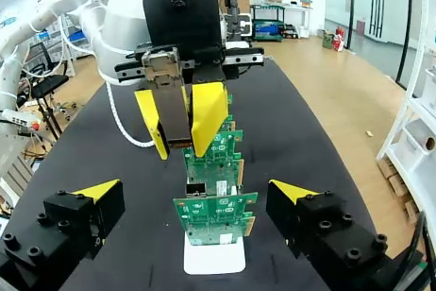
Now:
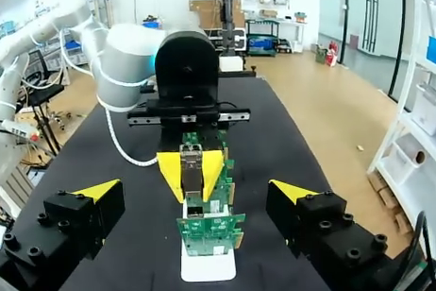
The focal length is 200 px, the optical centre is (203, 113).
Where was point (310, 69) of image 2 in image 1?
[318, 54]
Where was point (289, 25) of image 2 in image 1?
[295, 11]
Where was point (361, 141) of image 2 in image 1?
[371, 126]
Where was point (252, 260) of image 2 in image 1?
[264, 249]
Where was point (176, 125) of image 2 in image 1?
moved
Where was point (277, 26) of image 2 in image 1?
[283, 12]
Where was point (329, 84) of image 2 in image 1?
[337, 69]
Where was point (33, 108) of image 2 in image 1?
[37, 100]
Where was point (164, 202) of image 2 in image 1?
[167, 186]
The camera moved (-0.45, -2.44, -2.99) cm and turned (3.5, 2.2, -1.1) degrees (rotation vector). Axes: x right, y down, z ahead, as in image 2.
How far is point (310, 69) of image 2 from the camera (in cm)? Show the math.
In image 1: (318, 54)
Lens distortion: too large to triangulate
Depth by eye ~ 306.9 cm
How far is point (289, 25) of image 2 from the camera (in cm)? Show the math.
In image 1: (295, 11)
Lens distortion: too large to triangulate
Depth by eye ~ 379.5 cm
